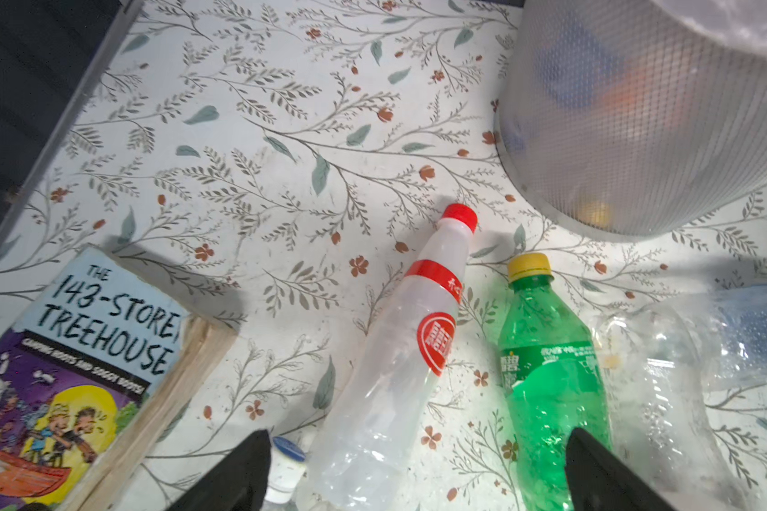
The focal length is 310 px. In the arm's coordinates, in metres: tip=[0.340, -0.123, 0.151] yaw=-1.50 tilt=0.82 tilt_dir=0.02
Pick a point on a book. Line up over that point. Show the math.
Book: at (105, 356)
Spot straight below the gripper: (404, 423)
Offset right in the image ≈ -0.197 m
Offset up in the image ≈ 0.039 m
Image right, in the arm's axes = (cos(yaw), sin(yaw)) = (cos(-1.50), sin(-1.50)) = (0.071, -0.997)
Image up, in the arm's axes = (-sin(yaw), cos(yaw)) = (0.997, 0.071)
Move = offset right · image right + offset up · image up = -0.197 · (0.071, -0.997) + 0.039 · (0.997, 0.071) = (0.025, 0.199) m
Target = tip + move = (0.340, -0.123) + (0.025, 0.199) = (0.365, 0.076) m
Distance to move = √(0.025² + 0.199²) = 0.201 m
Lined up before the move (within 0.02 m)? 0.201 ≥ 0.02, so no
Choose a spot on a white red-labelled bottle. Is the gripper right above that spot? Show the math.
White red-labelled bottle: at (360, 451)
Spot straight below the gripper: (404, 423)
Offset right in the image ≈ -0.025 m
Offset up in the image ≈ -0.012 m
Image right, in the arm's axes = (cos(yaw), sin(yaw)) = (cos(-1.50), sin(-1.50)) = (0.071, -0.997)
Image up, in the arm's axes = (-sin(yaw), cos(yaw)) = (0.997, 0.071)
Move = offset right · image right + offset up · image up = -0.025 · (0.071, -0.997) + (-0.012) · (0.997, 0.071) = (-0.014, 0.024) m
Target = tip + move = (0.340, -0.123) + (-0.014, 0.024) = (0.326, -0.099) m
Distance to move = √((-0.014)² + 0.024²) = 0.028 m
Lined up (within 0.02 m)? 0.028 ≥ 0.02, so no
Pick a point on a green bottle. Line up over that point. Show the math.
Green bottle: at (554, 387)
Spot straight below the gripper: (404, 423)
Offset right in the image ≈ 0.089 m
Offset up in the image ≈ 0.018 m
Image right, in the arm's axes = (cos(yaw), sin(yaw)) = (cos(-1.50), sin(-1.50)) = (0.071, -0.997)
Image up, in the arm's axes = (-sin(yaw), cos(yaw)) = (0.997, 0.071)
Move = offset right · image right + offset up · image up = 0.089 · (0.071, -0.997) + 0.018 · (0.997, 0.071) = (0.024, -0.087) m
Target = tip + move = (0.340, -0.123) + (0.024, -0.087) = (0.364, -0.210) m
Distance to move = √(0.024² + (-0.087)²) = 0.090 m
Lined up before the move (within 0.02 m)? 0.090 ≥ 0.02, so no
